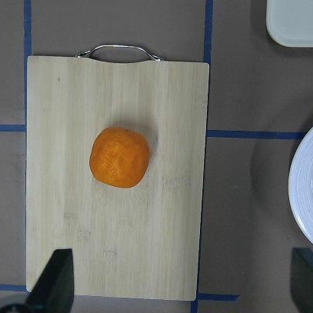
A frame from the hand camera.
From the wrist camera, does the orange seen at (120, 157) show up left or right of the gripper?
left
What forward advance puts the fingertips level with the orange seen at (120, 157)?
25.5cm
